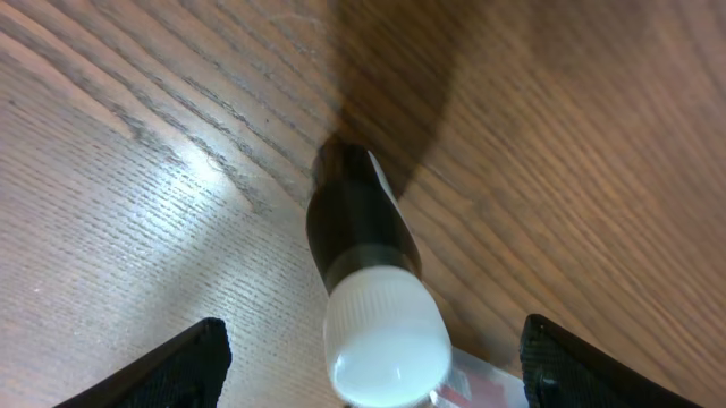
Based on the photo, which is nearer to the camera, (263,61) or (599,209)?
(263,61)

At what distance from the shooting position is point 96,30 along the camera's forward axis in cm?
14.6

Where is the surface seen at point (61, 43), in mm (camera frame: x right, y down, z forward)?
(-122, -65, 147)

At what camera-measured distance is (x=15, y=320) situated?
0.643ft

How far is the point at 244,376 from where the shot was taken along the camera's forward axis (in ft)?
0.76

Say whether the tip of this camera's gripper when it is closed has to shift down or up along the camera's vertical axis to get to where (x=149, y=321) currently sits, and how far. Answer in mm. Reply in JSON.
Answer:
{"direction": "down", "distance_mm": 32}

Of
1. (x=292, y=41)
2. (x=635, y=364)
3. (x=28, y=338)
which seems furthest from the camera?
(x=635, y=364)

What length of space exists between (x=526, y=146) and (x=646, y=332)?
180 mm

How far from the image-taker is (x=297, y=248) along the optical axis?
0.648 feet

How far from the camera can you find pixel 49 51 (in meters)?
0.15

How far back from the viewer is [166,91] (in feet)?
0.52

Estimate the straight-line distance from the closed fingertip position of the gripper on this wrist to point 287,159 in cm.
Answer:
10.5

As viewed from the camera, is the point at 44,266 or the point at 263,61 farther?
the point at 44,266

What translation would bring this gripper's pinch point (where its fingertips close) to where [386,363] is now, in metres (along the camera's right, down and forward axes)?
(0.005, 0.002, -0.013)

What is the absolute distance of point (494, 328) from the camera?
0.781 ft

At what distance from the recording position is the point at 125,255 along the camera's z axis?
18.8 cm

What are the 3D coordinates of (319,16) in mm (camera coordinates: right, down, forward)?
(-20, -79, 153)

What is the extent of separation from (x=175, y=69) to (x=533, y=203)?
0.19 meters

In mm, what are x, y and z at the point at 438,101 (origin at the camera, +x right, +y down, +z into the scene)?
(34, -49, 173)

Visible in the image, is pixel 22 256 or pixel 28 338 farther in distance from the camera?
pixel 28 338

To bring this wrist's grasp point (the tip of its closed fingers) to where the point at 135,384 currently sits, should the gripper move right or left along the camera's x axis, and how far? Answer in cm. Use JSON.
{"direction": "left", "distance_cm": 3.8}

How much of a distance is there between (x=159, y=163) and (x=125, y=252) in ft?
0.18

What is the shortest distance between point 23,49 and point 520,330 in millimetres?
295

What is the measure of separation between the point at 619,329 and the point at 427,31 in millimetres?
238

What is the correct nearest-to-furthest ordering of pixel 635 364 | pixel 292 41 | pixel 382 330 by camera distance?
pixel 382 330, pixel 292 41, pixel 635 364

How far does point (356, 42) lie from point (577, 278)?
0.19m

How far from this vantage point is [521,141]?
0.612ft
